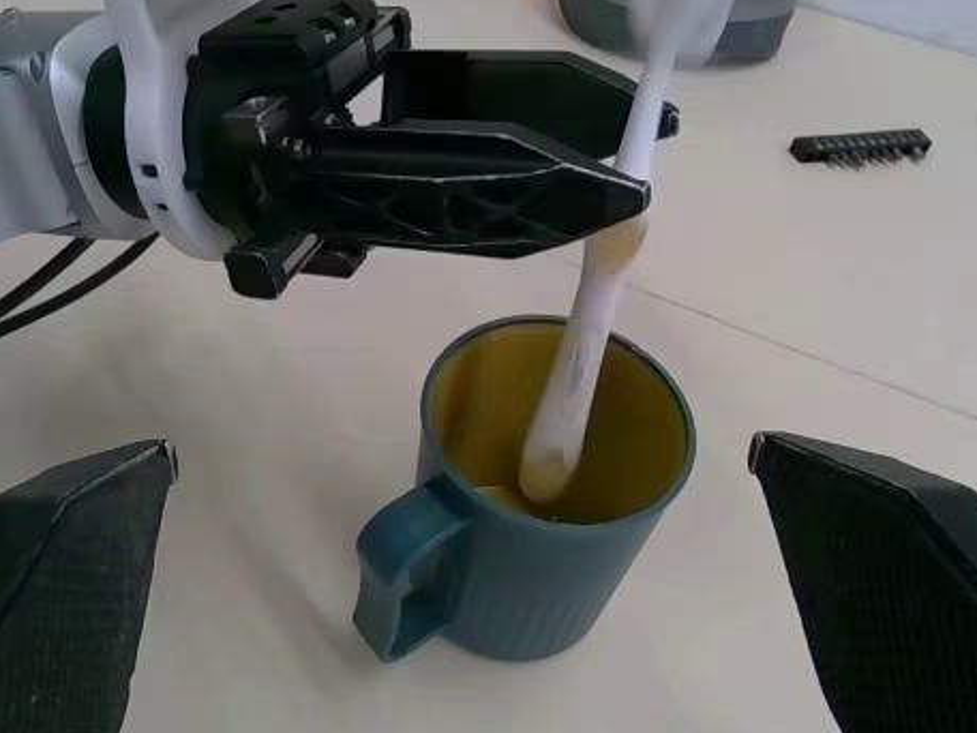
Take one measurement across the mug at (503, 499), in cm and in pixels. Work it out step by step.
True span ≈ 6.6 cm
Opposite edges: (419, 463), (635, 556)
Span in the image = √((635 − 419)² + (556 − 463)²) = 235 px
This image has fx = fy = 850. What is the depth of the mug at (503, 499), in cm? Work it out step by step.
Distance = focal length × true span ÷ span in the image = 850 × 6.6 ÷ 235 = 23.9 cm
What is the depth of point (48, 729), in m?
0.07
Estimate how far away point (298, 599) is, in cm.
29.6
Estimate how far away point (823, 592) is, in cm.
8.7
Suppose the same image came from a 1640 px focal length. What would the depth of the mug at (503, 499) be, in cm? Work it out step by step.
Distance = focal length × true span ÷ span in the image = 1640 × 6.6 ÷ 235 = 46.1 cm
